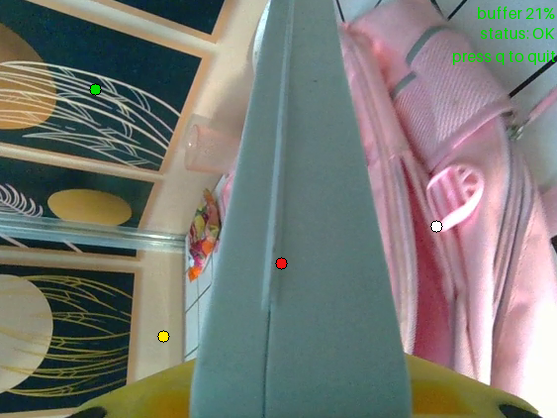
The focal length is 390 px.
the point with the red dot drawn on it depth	6.4 cm
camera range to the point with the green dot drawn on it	64.3 cm
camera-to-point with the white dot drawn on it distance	23.0 cm
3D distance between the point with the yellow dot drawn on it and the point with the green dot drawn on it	59.4 cm
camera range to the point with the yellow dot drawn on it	95.5 cm
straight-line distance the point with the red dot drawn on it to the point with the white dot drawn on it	19.1 cm
